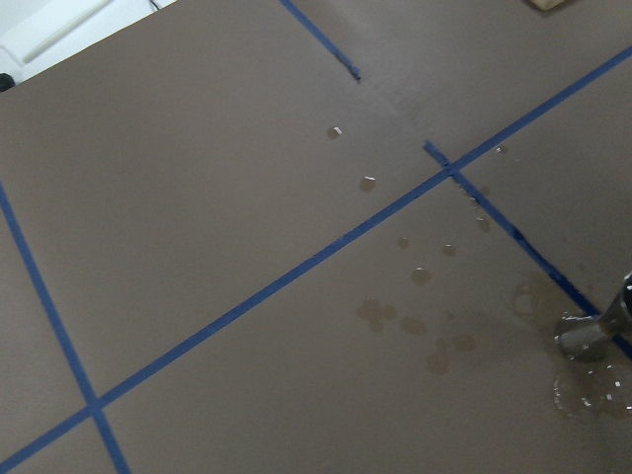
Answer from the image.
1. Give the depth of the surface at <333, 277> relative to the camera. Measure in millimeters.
about 427 mm
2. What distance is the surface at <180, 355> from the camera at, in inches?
about 16.2 in
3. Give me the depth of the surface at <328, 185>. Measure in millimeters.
about 465 mm
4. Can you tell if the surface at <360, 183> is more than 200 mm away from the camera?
yep
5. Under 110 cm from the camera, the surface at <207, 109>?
yep
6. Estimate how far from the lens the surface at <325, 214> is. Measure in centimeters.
about 45.2 cm
